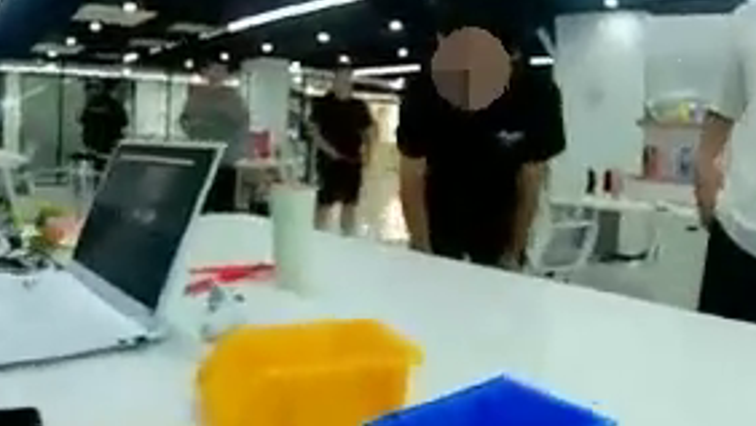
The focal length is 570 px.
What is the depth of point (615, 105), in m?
4.432
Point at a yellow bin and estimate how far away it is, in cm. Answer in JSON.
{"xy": [282, 389], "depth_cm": 42.5}
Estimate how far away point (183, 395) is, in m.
0.533
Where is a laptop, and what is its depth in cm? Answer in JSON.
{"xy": [92, 304], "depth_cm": 75.0}
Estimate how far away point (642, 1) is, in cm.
427.7
